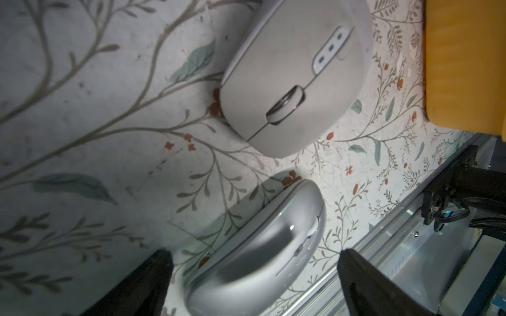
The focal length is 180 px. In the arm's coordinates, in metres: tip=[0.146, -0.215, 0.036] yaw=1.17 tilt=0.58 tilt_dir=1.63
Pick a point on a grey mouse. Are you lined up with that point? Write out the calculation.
Grey mouse: at (255, 266)
Spot straight below the gripper: (249, 252)
Offset right in the picture ≈ 0.003 m
Offset up in the picture ≈ -0.009 m
Picture right, in the arm's axes = (cos(yaw), sin(yaw)) = (cos(1.17), sin(1.17)) = (0.390, 0.921)
Picture up, in the arm's axes = (-sin(yaw), cos(yaw)) = (-0.921, 0.390)
Move = offset right * picture right + offset up * picture up = 0.003 * (0.390, 0.921) + (-0.009) * (-0.921, 0.390) = (0.009, -0.001) m
New position = tip + move = (0.146, -0.215) + (0.009, -0.001) = (0.155, -0.216) m
Distance to move = sqrt(0.009^2 + (-0.001)^2) = 0.009 m
Lined up (within 0.02 m)? 0.009 < 0.02, so yes
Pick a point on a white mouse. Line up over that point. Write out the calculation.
White mouse: at (296, 74)
Spot straight below the gripper: (249, 252)
Offset right in the picture ≈ 0.015 m
Offset up in the picture ≈ 0.086 m
Picture right, in the arm's axes = (cos(yaw), sin(yaw)) = (cos(1.17), sin(1.17)) = (0.390, 0.921)
Picture up, in the arm's axes = (-sin(yaw), cos(yaw)) = (-0.921, 0.390)
Move = offset right * picture right + offset up * picture up = 0.015 * (0.390, 0.921) + 0.086 * (-0.921, 0.390) = (-0.073, 0.047) m
New position = tip + move = (0.146, -0.215) + (-0.073, 0.047) = (0.073, -0.168) m
Distance to move = sqrt((-0.073)^2 + 0.047^2) = 0.087 m
Already lined up (within 0.02 m)? 0.087 >= 0.02, so no
